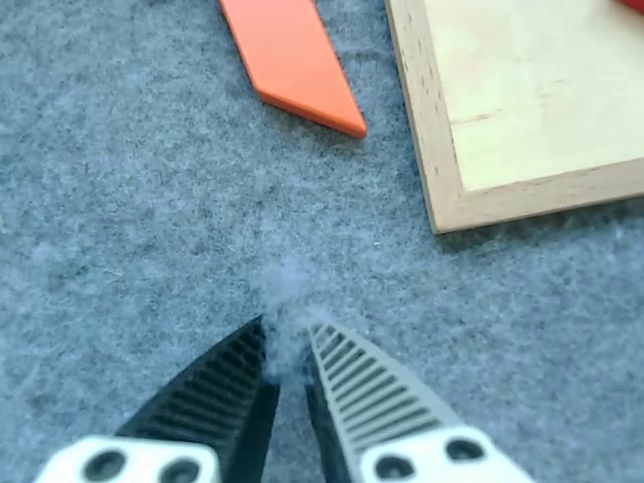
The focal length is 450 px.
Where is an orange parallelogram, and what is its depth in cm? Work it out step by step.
Position in the image: (294, 67)
Edges: (253, 85), (333, 51)
Size in pixels = sqrt((333 - 253)^2 + (85 - 51)^2) = 87 px
Real size: about 2.4 cm
Distance from the camera = focal length * real size / size in pixels = 450 * 2.4 / 87 = 12.4 cm
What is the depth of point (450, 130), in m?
0.122
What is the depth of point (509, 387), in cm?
12.3
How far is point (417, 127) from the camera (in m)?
0.123
